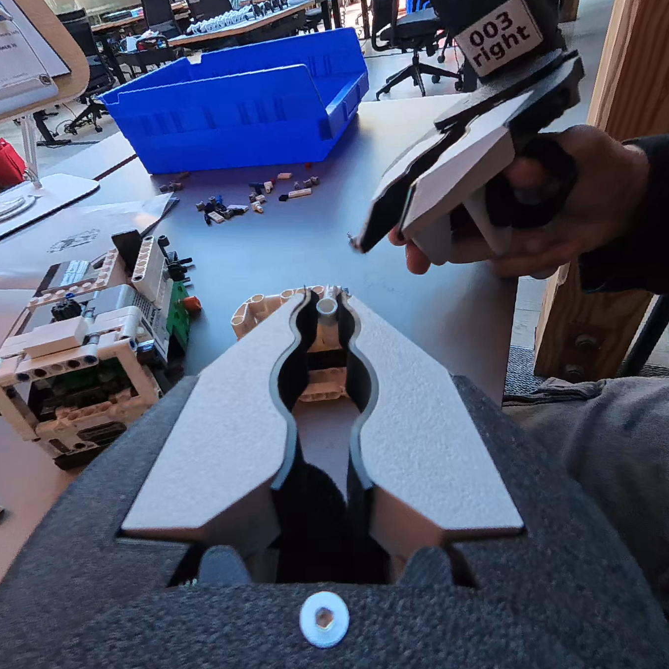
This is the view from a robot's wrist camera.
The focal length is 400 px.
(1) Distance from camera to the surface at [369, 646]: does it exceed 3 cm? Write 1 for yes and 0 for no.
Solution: 1
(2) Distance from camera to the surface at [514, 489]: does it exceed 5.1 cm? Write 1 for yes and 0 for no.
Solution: 1
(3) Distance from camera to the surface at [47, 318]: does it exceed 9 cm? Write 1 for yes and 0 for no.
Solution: 1
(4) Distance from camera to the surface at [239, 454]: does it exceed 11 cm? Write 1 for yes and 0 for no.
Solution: 0
